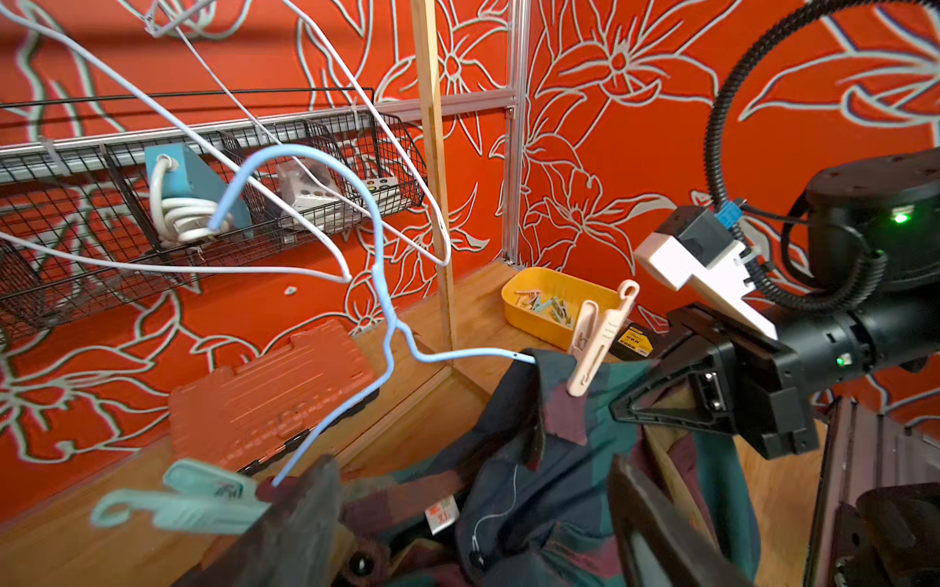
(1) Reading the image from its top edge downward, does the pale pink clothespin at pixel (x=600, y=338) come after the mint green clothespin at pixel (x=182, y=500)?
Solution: No.
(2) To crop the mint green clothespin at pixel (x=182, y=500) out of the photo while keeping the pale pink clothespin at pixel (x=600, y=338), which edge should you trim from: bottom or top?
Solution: Bottom.
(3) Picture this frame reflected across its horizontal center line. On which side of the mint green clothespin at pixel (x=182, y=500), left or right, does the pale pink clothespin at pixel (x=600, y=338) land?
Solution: Right.
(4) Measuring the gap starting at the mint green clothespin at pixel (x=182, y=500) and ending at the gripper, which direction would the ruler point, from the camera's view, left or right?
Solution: Right.
